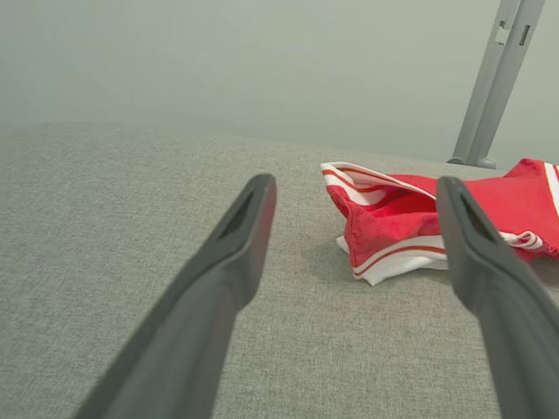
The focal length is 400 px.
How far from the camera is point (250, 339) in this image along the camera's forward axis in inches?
9.55

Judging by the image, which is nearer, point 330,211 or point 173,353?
point 173,353

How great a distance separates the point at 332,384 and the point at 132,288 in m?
0.136

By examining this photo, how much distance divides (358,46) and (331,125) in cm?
15.8

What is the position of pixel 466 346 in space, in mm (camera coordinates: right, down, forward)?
(114, 85, 239)

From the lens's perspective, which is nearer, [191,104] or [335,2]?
[335,2]

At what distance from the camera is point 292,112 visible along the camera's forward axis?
2.443ft

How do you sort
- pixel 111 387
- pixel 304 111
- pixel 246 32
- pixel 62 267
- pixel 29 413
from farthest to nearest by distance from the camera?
pixel 304 111, pixel 246 32, pixel 62 267, pixel 29 413, pixel 111 387

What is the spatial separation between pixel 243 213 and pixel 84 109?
82.6cm

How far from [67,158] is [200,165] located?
123 millimetres

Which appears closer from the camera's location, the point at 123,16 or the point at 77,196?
the point at 77,196

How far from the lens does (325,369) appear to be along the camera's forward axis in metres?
0.228

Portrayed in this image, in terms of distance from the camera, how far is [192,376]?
68mm

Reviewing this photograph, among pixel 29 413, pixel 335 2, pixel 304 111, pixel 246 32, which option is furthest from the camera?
pixel 304 111

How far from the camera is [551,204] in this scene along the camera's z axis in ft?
1.020

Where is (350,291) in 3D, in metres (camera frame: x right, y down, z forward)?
(0.048, 0.055, 0.271)

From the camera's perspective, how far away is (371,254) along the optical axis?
10.13 inches

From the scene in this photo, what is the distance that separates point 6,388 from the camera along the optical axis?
220mm

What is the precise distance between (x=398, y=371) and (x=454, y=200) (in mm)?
168

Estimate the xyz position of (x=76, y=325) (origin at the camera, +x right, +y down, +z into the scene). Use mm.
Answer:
(-113, 64, 248)

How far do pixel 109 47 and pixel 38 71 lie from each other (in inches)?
6.20

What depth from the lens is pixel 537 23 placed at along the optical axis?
0.590m

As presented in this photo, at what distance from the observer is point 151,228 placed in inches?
12.39
